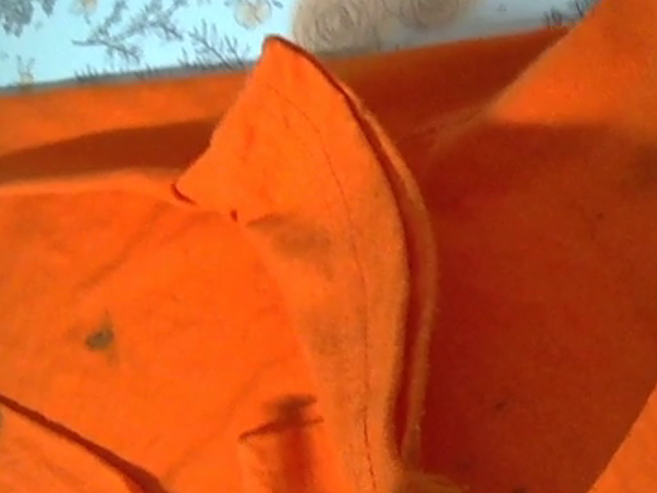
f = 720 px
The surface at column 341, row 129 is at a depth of 7 inches.
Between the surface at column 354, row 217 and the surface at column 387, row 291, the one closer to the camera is the surface at column 387, row 291.
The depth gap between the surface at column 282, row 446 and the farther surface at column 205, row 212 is 2 inches.
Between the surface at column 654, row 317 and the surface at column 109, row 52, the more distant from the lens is the surface at column 109, row 52.
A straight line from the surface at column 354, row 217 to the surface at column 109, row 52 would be 9 inches long.
